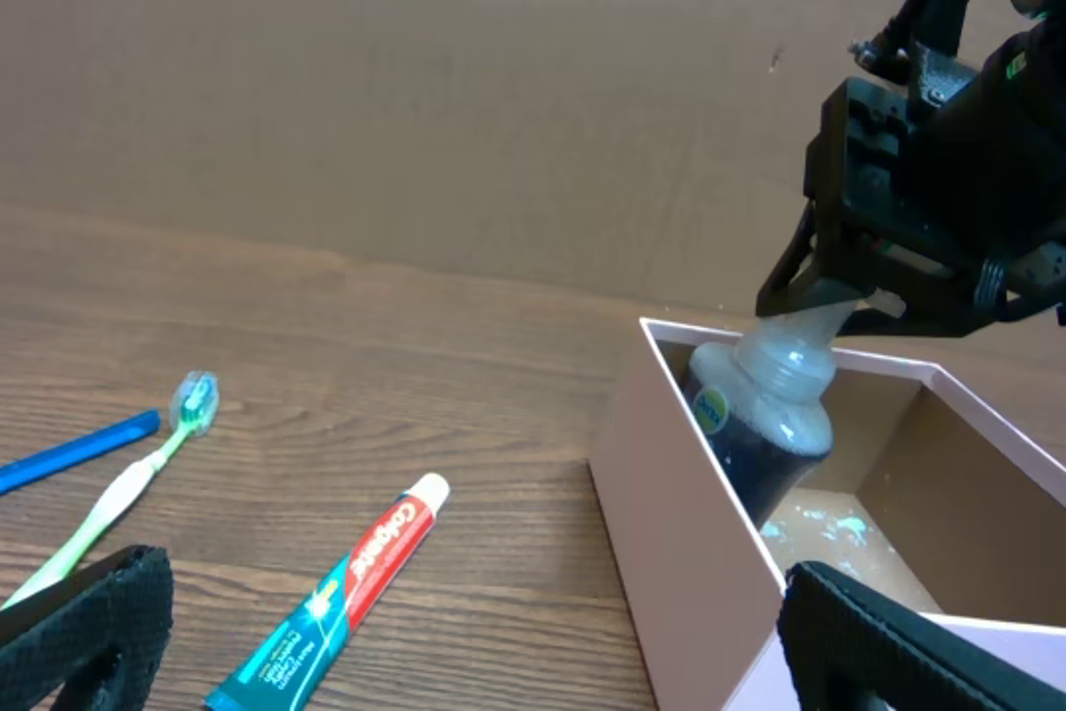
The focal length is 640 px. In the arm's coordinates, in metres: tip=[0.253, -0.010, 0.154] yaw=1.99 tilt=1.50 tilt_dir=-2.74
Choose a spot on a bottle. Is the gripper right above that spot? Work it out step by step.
Bottle: at (755, 386)
Spot straight below the gripper: below the image
Offset right in the image ≈ 0.138 m
Offset up in the image ≈ 0.174 m
Image right, in the arm's axes = (cos(yaw), sin(yaw)) = (cos(1.99), sin(1.99)) = (-0.407, 0.913)
Image up, in the arm's axes = (-sin(yaw), cos(yaw)) = (-0.913, -0.407)
Move = offset right * image right + offset up * image up = 0.138 * (-0.407, 0.913) + 0.174 * (-0.913, -0.407) = (-0.215, 0.055) m
New position = tip + move = (0.253, -0.010) + (-0.215, 0.055) = (0.038, 0.045) m
Length of the move = sqrt((-0.215)^2 + 0.055^2) = 0.222 m
Lined up (within 0.02 m)? 0.222 >= 0.02, so no
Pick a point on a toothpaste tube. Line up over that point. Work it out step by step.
Toothpaste tube: at (277, 680)
Spot straight below the gripper: below the image
Offset right in the image ≈ -0.042 m
Offset up in the image ≈ 0.079 m
Image right, in the arm's axes = (cos(yaw), sin(yaw)) = (cos(1.99), sin(1.99)) = (-0.407, 0.913)
Image up, in the arm's axes = (-sin(yaw), cos(yaw)) = (-0.913, -0.407)
Move = offset right * image right + offset up * image up = -0.042 * (-0.407, 0.913) + 0.079 * (-0.913, -0.407) = (-0.055, -0.070) m
New position = tip + move = (0.253, -0.010) + (-0.055, -0.070) = (0.198, -0.080) m
Length of the move = sqrt((-0.055)^2 + (-0.070)^2) = 0.089 m
Lined up before moving (within 0.02 m)? 0.089 >= 0.02, so no
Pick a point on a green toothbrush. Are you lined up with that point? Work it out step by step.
Green toothbrush: at (192, 407)
Spot straight below the gripper: below the image
Offset right in the image ≈ -0.126 m
Offset up in the image ≈ 0.220 m
Image right, in the arm's axes = (cos(yaw), sin(yaw)) = (cos(1.99), sin(1.99)) = (-0.407, 0.913)
Image up, in the arm's axes = (-sin(yaw), cos(yaw)) = (-0.913, -0.407)
Move = offset right * image right + offset up * image up = -0.126 * (-0.407, 0.913) + 0.220 * (-0.913, -0.407) = (-0.150, -0.205) m
New position = tip + move = (0.253, -0.010) + (-0.150, -0.205) = (0.103, -0.215) m
Length of the move = sqrt((-0.150)^2 + (-0.205)^2) = 0.254 m
Lined up (within 0.02 m)? 0.254 >= 0.02, so no
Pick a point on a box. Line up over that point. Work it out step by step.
Box: at (938, 506)
Spot straight below the gripper: below the image
Offset right in the image ≈ 0.282 m
Offset up in the image ≈ 0.194 m
Image right, in the arm's axes = (cos(yaw), sin(yaw)) = (cos(1.99), sin(1.99)) = (-0.407, 0.913)
Image up, in the arm's axes = (-sin(yaw), cos(yaw)) = (-0.913, -0.407)
Move = offset right * image right + offset up * image up = 0.282 * (-0.407, 0.913) + 0.194 * (-0.913, -0.407) = (-0.292, 0.179) m
New position = tip + move = (0.253, -0.010) + (-0.292, 0.179) = (-0.039, 0.169) m
Length of the move = sqrt((-0.292)^2 + 0.179^2) = 0.342 m
Lined up before moving (within 0.02 m)? 0.342 >= 0.02, so no
